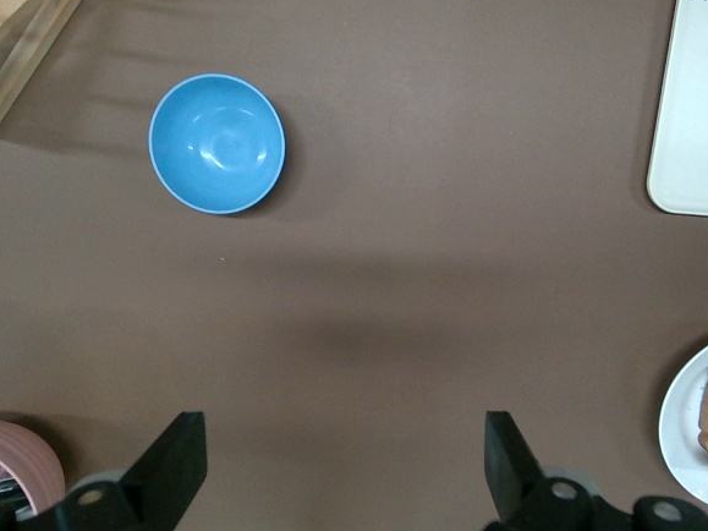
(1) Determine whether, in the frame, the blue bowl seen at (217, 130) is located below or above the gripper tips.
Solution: above
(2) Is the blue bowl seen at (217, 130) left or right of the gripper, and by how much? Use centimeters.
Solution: left 15.8 centimeters
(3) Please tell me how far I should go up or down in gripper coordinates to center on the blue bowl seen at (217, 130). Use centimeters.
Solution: up 15.0 centimeters
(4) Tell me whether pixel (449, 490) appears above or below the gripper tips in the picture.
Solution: below
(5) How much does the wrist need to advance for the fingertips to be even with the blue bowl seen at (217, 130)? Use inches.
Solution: roughly 13.6 inches
